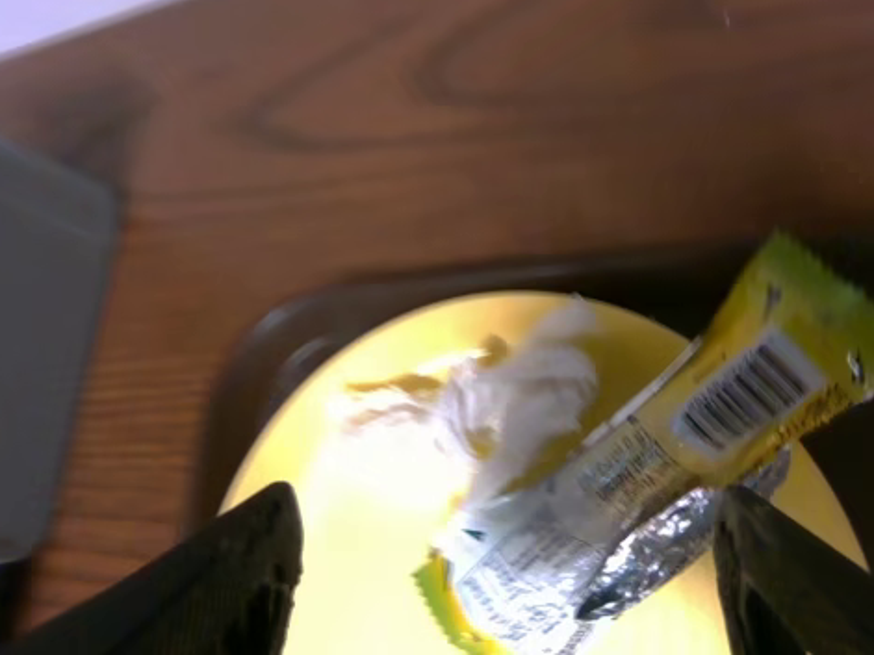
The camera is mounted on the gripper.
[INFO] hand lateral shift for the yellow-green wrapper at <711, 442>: Right by 48mm.
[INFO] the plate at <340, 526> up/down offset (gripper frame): Down by 70mm.
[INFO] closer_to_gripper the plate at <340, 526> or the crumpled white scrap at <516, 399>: The crumpled white scrap.
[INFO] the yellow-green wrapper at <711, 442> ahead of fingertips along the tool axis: 41mm.
